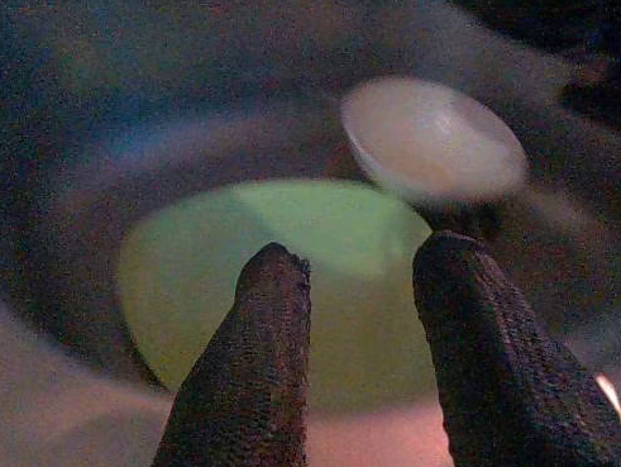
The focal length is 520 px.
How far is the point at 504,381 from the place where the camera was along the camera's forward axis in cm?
6.4

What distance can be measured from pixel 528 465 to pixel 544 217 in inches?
17.37

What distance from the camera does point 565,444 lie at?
0.056 m

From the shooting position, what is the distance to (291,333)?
0.073 metres

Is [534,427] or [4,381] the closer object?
[534,427]

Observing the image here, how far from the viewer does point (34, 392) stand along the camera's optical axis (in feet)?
0.370

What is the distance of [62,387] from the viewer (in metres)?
0.114

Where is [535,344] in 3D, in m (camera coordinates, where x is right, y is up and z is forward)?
(0.030, -0.015, 0.068)

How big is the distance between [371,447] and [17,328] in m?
0.088

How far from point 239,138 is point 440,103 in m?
0.193

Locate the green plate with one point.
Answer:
(353, 294)

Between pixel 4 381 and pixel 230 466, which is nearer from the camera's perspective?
pixel 230 466

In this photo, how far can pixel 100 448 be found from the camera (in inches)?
4.14

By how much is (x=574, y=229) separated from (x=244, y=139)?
0.989ft

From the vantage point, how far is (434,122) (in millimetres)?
482

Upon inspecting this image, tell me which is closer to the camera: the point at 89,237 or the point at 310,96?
the point at 89,237

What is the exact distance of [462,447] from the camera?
0.070 meters

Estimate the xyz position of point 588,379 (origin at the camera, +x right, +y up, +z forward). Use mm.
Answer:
(36, -19, 64)
